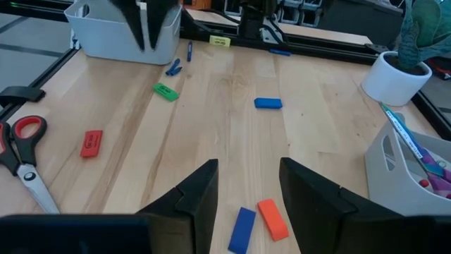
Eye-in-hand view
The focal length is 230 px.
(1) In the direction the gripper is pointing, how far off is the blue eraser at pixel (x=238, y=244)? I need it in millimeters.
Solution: 90 millimeters
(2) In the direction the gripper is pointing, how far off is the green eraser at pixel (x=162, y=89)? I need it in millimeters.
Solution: 314 millimeters
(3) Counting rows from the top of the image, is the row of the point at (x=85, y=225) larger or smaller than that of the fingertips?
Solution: larger
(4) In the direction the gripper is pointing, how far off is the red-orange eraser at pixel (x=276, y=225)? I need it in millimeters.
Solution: 112 millimeters
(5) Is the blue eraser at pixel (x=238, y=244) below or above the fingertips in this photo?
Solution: below
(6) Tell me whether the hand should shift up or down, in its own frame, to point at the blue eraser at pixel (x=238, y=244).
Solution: down
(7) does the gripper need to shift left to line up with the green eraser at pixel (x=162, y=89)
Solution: yes
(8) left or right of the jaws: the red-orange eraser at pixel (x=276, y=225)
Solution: right
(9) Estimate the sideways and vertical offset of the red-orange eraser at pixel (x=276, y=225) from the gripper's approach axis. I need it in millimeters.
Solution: right: 47 millimeters, then down: 143 millimeters
